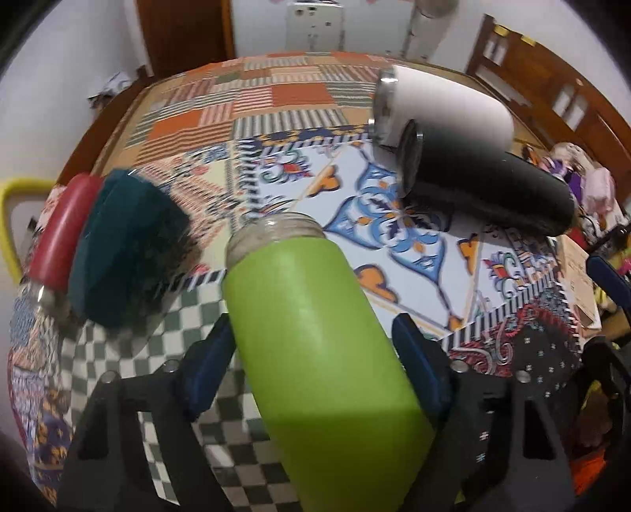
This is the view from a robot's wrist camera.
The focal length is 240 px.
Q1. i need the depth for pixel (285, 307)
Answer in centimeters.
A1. 8.1 centimeters

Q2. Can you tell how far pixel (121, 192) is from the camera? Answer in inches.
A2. 3.8 inches

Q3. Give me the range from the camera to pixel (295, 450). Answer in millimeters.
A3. 62 millimeters

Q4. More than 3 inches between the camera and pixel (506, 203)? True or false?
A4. true

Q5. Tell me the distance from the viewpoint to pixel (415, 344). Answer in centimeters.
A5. 8.7 centimeters

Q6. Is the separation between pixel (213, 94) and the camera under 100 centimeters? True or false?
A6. true

